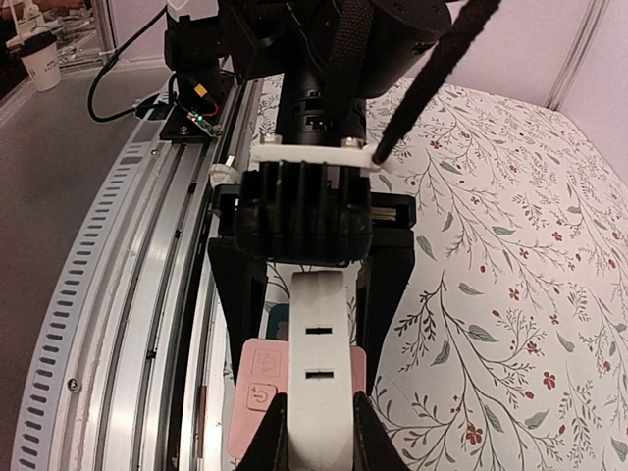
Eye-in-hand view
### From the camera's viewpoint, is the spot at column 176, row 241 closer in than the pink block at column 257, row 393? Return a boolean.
false

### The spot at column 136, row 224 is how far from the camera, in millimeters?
around 299 millimeters

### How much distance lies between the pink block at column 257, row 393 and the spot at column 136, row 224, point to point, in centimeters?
around 23.8 centimeters

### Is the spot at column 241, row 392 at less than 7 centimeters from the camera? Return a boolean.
false

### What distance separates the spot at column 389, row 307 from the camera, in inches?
around 6.0 inches

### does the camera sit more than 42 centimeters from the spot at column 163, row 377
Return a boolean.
false

